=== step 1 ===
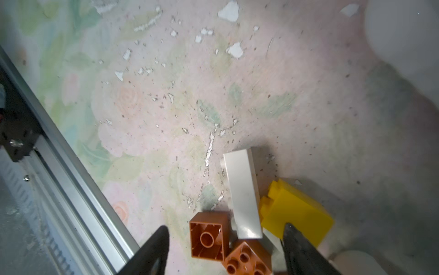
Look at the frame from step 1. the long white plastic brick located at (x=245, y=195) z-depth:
0.12 m.
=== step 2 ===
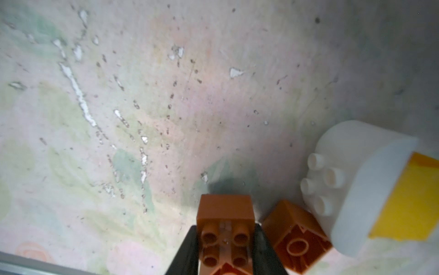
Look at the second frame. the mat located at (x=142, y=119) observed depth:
0.09 m.
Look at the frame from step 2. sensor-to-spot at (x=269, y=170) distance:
0.10 m.
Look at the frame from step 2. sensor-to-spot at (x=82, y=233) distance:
0.12 m.
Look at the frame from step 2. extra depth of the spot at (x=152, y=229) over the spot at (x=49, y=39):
0.04 m.
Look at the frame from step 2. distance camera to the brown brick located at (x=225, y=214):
0.08 m.
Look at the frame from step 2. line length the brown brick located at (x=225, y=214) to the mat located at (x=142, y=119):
0.07 m.
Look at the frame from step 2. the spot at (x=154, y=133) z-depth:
0.09 m.
